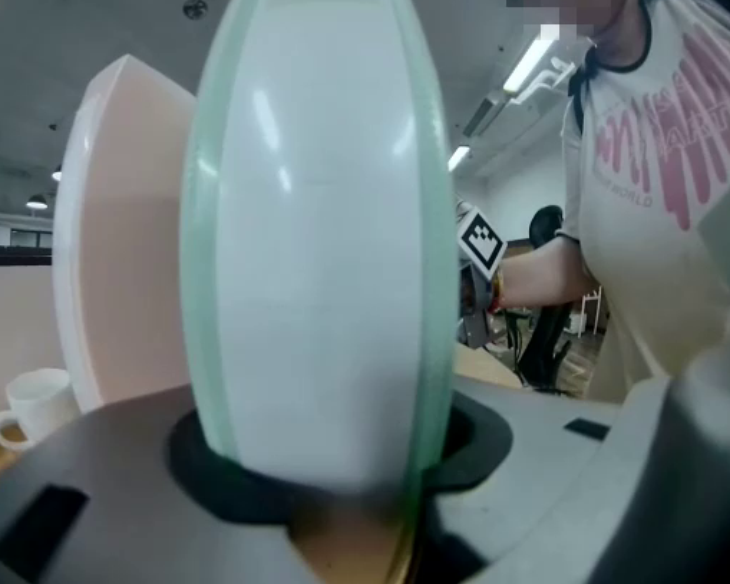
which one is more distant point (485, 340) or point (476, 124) point (476, 124)
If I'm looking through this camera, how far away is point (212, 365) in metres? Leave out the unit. 0.053
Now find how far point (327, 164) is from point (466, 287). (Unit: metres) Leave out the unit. 0.218
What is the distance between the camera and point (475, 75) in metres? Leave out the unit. 1.913
